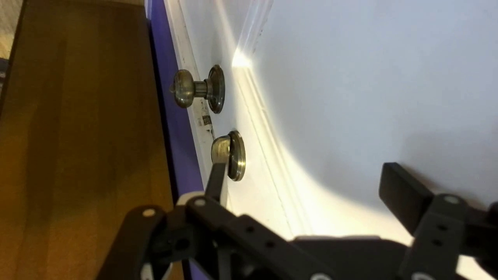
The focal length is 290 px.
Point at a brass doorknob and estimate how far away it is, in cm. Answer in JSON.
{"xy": [187, 88], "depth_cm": 38.9}
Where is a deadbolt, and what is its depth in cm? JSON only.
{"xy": [227, 147], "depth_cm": 34.9}
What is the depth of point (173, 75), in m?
0.77
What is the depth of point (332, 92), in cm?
21.4
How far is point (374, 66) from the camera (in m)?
0.18
